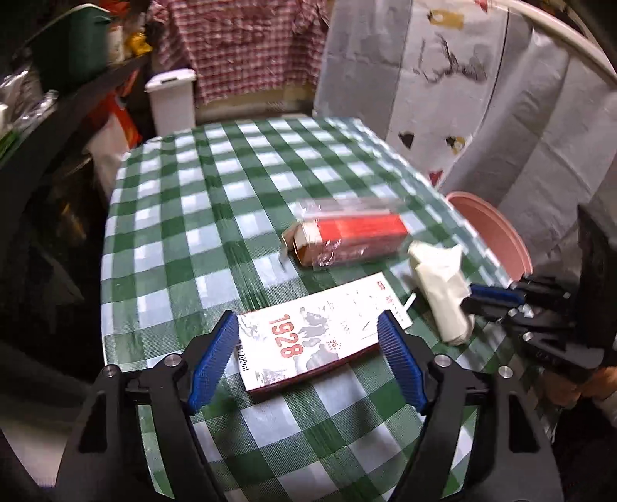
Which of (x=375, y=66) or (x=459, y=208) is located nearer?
(x=459, y=208)

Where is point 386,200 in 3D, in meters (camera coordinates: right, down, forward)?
(0.102, -0.068, 0.298)

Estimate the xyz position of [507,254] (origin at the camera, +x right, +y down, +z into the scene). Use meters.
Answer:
(0.450, 0.006, 0.401)

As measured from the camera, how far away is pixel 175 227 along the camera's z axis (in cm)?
22.0

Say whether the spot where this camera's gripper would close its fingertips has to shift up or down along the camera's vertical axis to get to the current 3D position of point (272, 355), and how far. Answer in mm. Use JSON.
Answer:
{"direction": "down", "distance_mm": 25}

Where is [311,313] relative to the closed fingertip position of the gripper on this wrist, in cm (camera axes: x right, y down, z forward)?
(0.2, 0.4, 1.6)

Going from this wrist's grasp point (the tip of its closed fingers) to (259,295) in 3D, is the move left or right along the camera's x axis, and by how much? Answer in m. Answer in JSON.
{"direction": "left", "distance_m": 0.041}

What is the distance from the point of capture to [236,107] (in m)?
1.023

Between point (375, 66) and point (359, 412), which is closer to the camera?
point (359, 412)

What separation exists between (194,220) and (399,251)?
222mm

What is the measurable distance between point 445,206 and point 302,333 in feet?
0.993

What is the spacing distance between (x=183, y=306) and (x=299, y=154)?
0.871 ft

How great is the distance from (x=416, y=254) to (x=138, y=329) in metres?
0.250

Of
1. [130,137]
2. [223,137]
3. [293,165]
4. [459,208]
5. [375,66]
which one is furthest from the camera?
[375,66]

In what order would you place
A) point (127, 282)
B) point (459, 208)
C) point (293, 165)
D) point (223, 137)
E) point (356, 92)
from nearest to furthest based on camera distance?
point (127, 282) < point (293, 165) < point (223, 137) < point (459, 208) < point (356, 92)

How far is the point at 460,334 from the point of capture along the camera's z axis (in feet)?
0.566

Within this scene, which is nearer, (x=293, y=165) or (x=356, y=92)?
(x=293, y=165)

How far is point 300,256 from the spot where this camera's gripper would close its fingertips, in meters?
0.080

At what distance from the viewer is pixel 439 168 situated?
0.617 meters

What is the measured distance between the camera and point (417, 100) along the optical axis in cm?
56.5

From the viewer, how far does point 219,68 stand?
76.5 cm

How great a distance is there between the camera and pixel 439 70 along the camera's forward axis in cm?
44.5

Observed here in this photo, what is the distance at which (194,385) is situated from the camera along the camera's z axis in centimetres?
6.2

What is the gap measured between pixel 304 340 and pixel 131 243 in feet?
0.667

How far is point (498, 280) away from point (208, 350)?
332 millimetres

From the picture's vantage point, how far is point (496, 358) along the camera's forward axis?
0.175m

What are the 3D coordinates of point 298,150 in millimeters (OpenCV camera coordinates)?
(-16, -157, 345)
